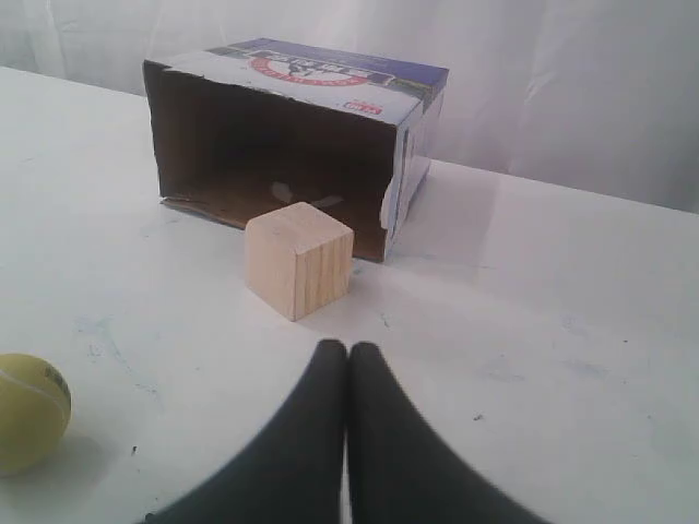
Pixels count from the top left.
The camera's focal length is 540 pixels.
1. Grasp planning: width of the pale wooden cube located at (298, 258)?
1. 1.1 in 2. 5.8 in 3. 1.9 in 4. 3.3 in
4.
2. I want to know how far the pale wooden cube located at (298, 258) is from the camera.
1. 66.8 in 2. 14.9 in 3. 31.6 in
2.
